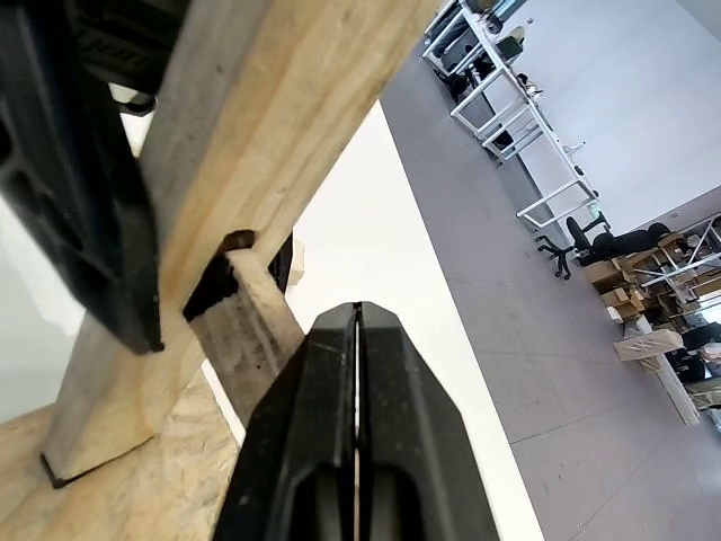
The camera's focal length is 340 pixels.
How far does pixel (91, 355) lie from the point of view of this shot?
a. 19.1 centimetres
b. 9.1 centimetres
b.
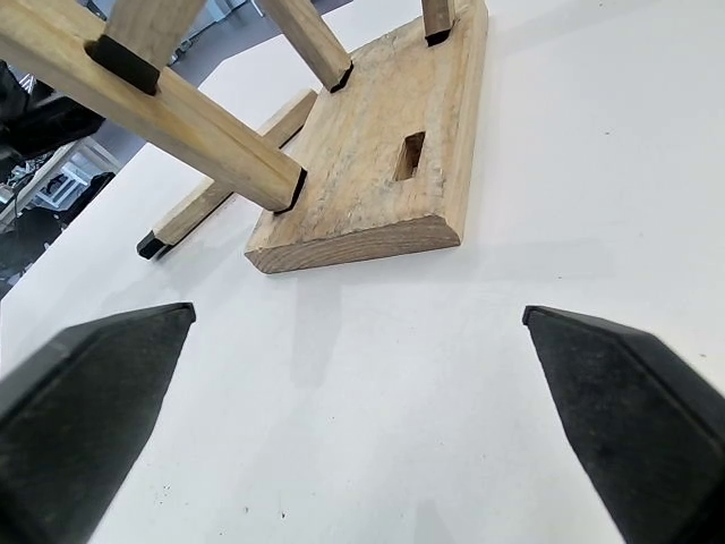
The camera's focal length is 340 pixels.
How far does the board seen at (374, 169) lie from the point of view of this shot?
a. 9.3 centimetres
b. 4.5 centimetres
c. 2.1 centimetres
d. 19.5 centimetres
d.
